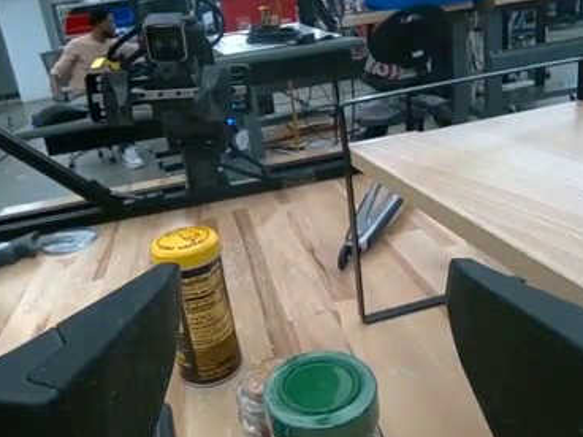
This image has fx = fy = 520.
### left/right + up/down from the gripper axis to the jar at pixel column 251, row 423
left: 2 cm, down: 16 cm

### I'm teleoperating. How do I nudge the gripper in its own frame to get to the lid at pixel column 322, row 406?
right: 1 cm, down: 8 cm, forward: 6 cm

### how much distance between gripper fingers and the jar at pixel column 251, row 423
20 cm

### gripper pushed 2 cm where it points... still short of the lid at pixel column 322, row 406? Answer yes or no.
yes

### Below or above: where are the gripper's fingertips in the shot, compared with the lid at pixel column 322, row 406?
above

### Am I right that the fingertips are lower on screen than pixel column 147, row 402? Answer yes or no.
no

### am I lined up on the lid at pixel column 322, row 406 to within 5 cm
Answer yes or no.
no

